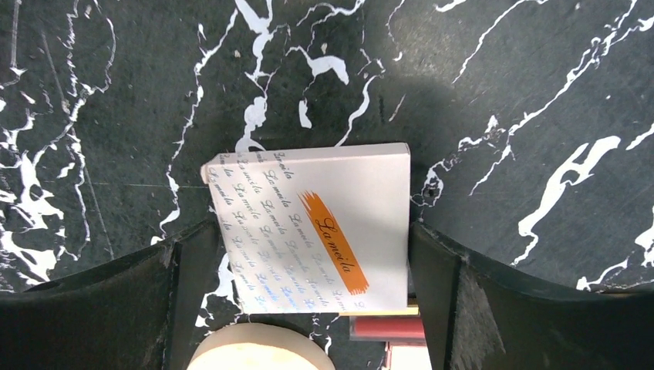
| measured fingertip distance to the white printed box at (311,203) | 20 mm. |
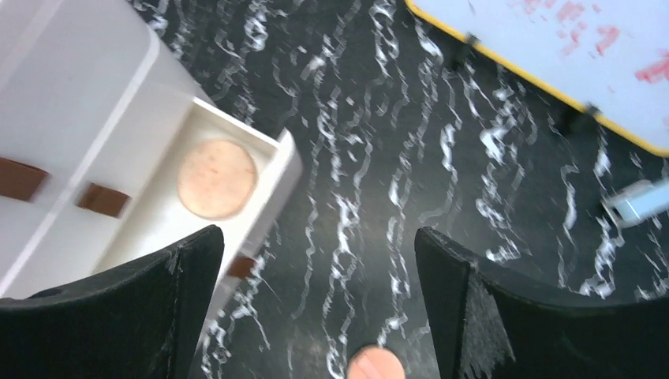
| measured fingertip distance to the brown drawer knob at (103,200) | 205 mm. |
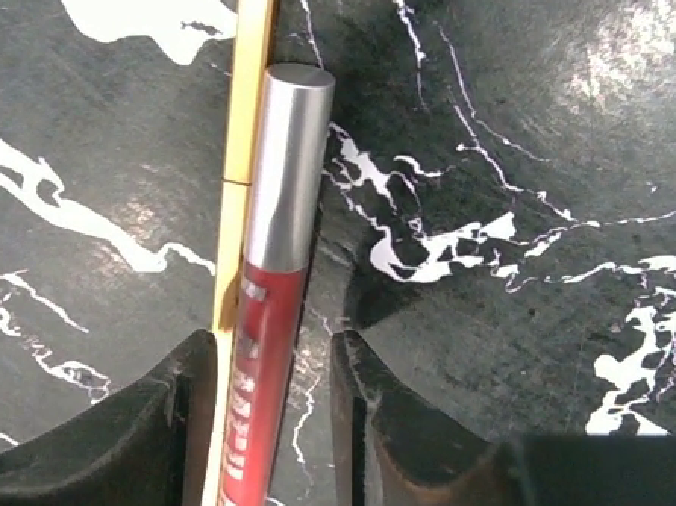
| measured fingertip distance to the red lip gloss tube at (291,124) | 53 mm. |
